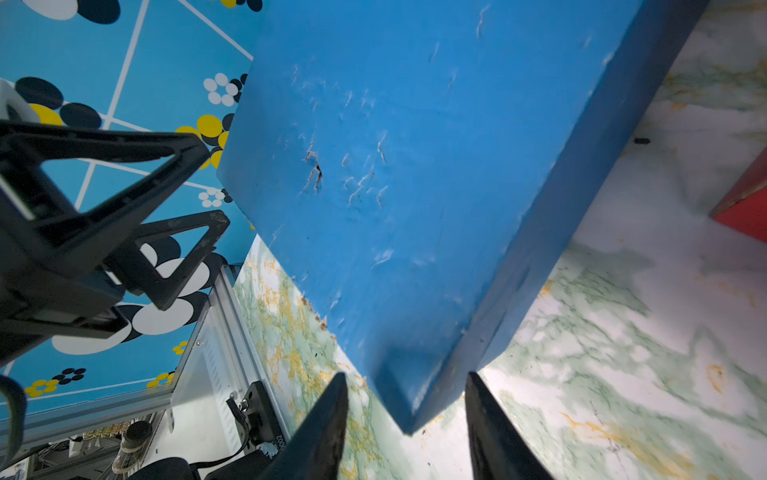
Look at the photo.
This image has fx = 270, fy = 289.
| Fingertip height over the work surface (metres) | 0.12 |
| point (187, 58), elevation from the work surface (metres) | 0.13 |
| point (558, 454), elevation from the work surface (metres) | 0.00 |
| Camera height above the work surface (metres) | 0.21 |
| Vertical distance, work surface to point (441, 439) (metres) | 0.00 |
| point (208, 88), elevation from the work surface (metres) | 0.10 |
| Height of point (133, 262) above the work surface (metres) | 0.16 |
